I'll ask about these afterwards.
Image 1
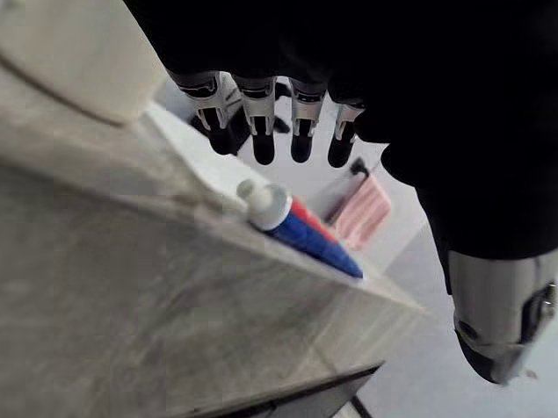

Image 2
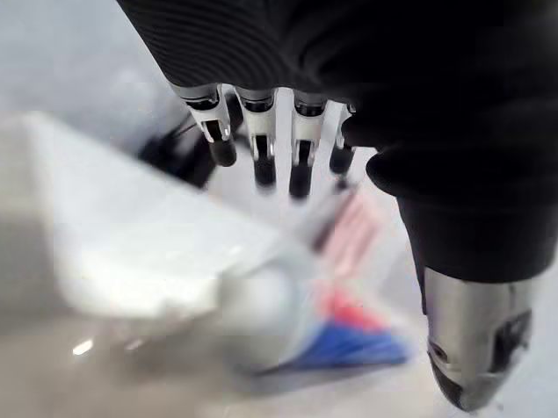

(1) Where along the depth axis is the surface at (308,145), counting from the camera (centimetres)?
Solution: 17.4cm
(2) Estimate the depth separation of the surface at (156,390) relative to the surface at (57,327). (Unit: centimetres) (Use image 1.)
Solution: 5.5cm
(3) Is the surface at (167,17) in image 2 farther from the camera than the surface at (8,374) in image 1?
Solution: no
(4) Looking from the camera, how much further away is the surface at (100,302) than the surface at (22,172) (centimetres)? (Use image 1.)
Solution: 3.4cm
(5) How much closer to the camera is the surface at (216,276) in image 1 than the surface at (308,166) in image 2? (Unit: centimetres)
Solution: 3.2cm
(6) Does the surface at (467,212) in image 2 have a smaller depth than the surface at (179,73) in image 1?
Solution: yes
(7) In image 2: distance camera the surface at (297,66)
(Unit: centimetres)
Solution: 7.6cm
